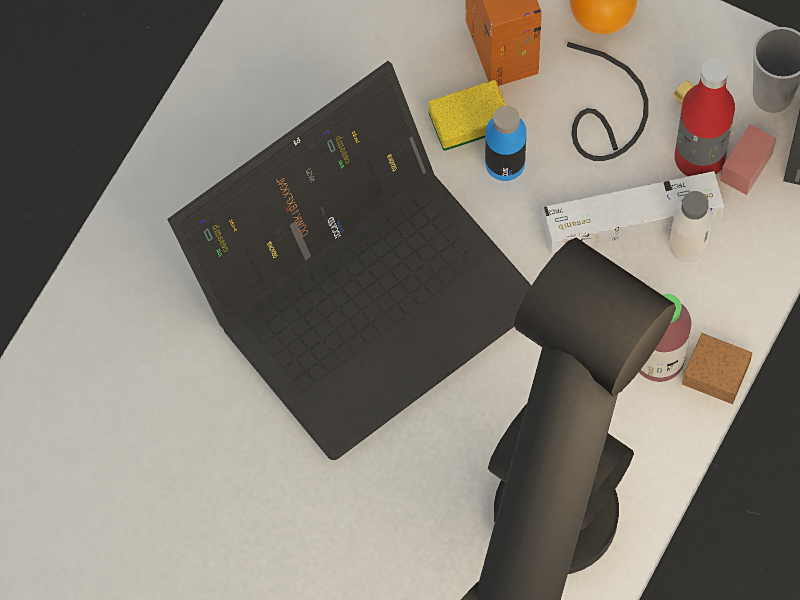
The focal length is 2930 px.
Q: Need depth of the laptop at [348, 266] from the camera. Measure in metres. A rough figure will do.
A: I'd say 3.4 m.
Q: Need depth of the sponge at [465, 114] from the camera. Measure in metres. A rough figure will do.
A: I'd say 3.5 m.
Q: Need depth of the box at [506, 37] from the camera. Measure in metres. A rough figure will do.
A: I'd say 3.4 m.
